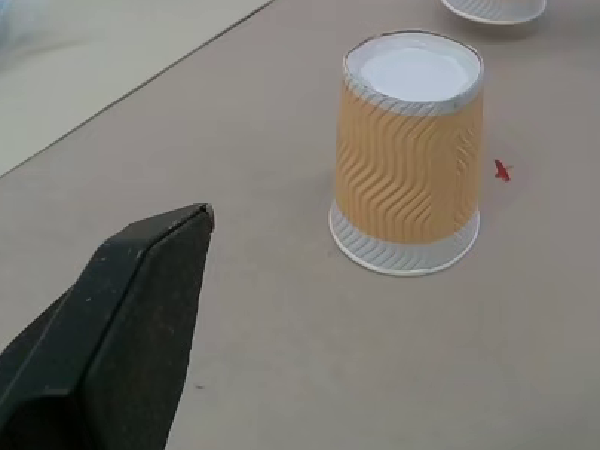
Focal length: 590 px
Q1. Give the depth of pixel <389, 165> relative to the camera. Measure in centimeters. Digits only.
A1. 21.3

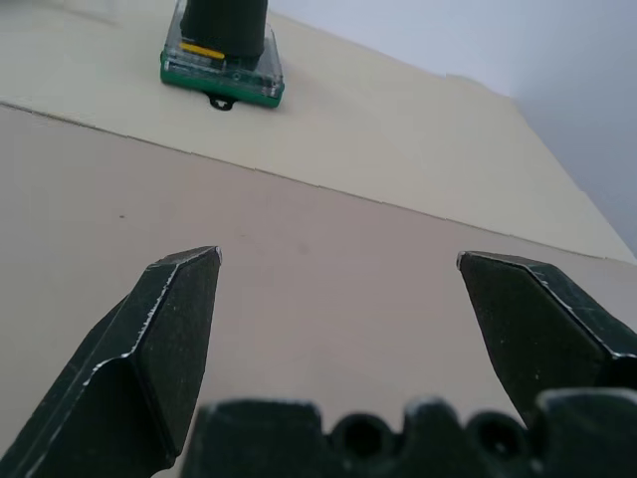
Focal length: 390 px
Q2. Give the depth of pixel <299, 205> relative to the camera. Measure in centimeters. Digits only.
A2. 28.7

